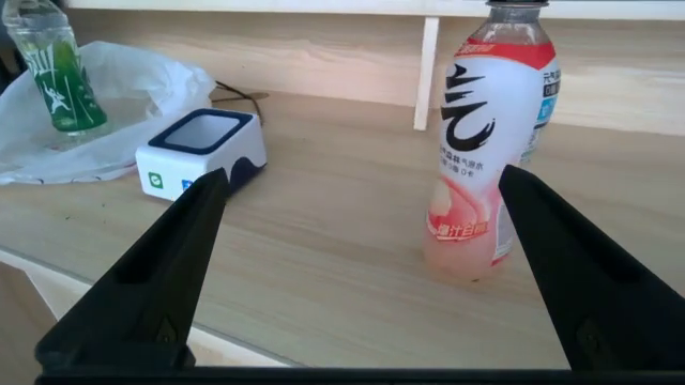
- pixel (47, 280) range from camera (cm): 31.8
- pixel (373, 107) distance from viewpoint (cm): 62.7
- direct distance pixel (373, 107)–pixel (668, 111) (cm): 42.5
